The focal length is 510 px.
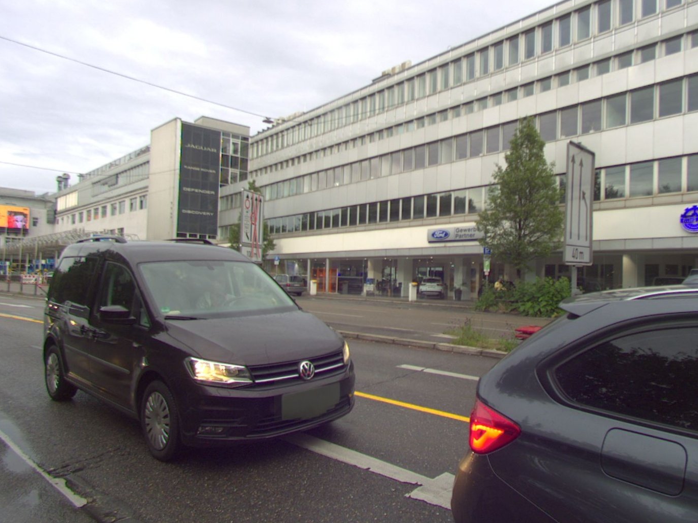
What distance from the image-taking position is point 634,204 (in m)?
23.4

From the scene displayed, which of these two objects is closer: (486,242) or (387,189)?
(486,242)

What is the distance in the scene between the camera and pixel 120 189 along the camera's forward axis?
7520 centimetres

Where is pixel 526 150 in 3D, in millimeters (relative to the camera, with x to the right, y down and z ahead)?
(8932, -5393, 25044)

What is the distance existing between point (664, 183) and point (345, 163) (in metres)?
23.6

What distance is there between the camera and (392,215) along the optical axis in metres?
46.2

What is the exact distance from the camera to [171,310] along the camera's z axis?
4341 millimetres

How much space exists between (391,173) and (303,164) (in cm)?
1953

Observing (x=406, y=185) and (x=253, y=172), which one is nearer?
(x=406, y=185)

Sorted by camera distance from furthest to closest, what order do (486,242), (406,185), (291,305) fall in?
(406,185) > (486,242) > (291,305)

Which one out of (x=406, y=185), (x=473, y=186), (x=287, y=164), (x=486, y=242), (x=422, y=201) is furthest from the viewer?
(x=287, y=164)

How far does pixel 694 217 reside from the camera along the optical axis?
841 inches

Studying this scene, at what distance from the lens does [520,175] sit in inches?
948

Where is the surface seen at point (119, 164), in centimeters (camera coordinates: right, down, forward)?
(-3338, -1380, 7600)

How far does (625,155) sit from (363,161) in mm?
20834

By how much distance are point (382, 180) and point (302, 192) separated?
11.8 m

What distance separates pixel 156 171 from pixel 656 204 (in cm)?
5652

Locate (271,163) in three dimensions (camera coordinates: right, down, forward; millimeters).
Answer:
(-9072, -11225, 60607)

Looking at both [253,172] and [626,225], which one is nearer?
[626,225]

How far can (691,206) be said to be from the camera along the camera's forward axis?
21.5 metres

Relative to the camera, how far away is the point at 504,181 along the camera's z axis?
25.4 meters

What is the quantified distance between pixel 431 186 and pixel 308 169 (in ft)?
52.3

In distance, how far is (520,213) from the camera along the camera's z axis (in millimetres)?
23713
